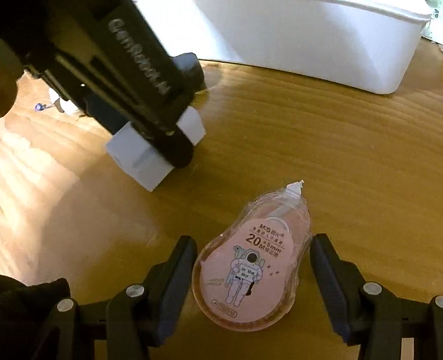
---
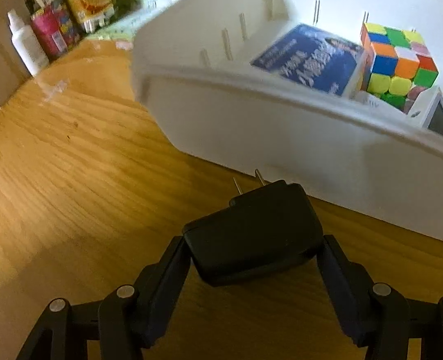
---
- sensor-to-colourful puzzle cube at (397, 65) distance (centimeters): 13.0
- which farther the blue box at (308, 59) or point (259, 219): blue box at (308, 59)
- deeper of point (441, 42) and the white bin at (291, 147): point (441, 42)
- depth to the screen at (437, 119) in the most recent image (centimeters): 11.4
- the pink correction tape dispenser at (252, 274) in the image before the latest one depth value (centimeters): 10.2
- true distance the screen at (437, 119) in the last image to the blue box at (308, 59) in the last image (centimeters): 9.4
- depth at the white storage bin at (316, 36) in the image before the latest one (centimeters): 15.8
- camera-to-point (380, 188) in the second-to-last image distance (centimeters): 13.8
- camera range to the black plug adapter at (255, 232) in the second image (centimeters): 9.9
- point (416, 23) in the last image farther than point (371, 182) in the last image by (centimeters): 7.0
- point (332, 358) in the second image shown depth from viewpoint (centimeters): 10.0
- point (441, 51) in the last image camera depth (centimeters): 17.7
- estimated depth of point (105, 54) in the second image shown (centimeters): 29.2
